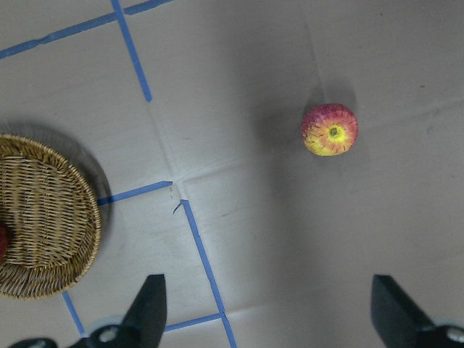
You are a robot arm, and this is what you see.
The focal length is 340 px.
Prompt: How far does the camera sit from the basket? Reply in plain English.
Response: I'd say 505 millimeters.

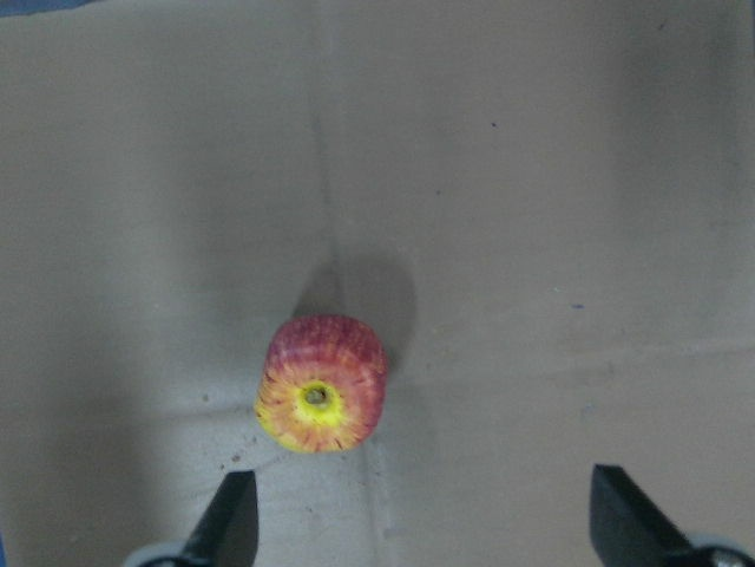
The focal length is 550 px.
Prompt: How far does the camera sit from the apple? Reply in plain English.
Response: I'd say 257 millimeters.

